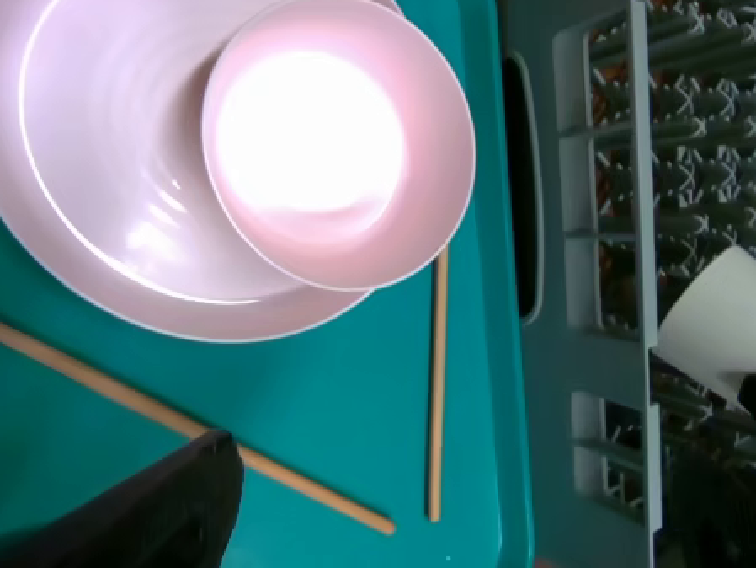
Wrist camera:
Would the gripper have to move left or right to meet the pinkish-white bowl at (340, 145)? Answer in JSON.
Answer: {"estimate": "left"}
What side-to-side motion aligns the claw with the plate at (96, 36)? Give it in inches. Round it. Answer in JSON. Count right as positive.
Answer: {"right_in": -6}
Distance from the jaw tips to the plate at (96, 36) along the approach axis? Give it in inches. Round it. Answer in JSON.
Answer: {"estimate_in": 6}
